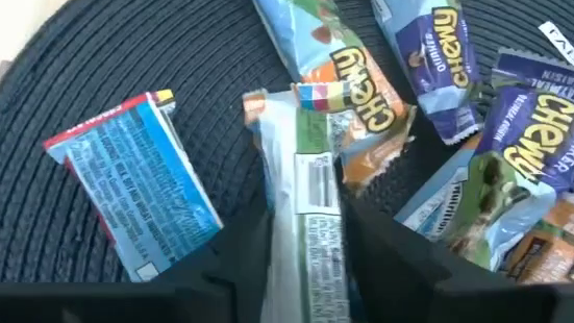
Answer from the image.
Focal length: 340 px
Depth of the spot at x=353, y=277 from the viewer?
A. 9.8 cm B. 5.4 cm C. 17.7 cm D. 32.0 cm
A
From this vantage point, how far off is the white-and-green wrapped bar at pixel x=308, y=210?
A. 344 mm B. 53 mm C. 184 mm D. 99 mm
D
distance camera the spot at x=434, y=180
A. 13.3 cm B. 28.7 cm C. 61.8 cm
A
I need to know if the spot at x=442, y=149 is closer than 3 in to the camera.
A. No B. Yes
A
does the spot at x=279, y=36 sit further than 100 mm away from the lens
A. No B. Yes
B
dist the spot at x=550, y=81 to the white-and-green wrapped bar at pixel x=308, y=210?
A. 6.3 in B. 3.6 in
B
